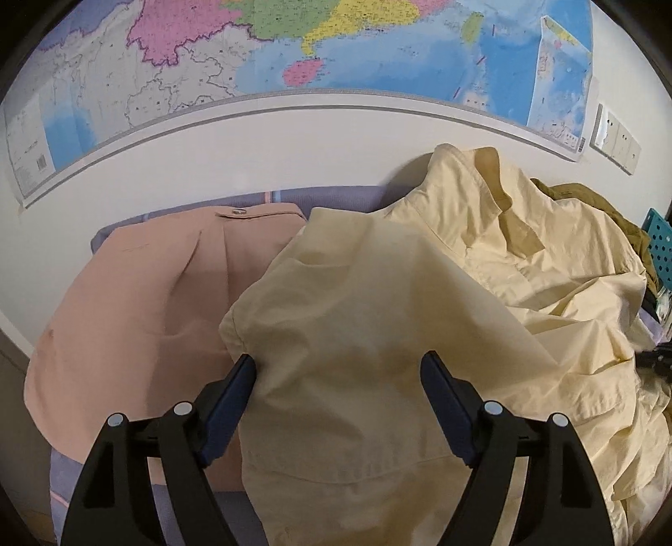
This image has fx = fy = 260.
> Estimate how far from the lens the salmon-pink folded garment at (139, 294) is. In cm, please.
That's 16.2 cm.
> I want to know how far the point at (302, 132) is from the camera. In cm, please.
21.6 cm or so.
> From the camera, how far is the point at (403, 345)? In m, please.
Estimated at 0.114 m.
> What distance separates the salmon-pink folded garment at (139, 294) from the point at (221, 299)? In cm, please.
The distance is about 8.3 cm.
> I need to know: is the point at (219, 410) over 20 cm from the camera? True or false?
False
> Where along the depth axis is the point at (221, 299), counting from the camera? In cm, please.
The depth is 15.6 cm.
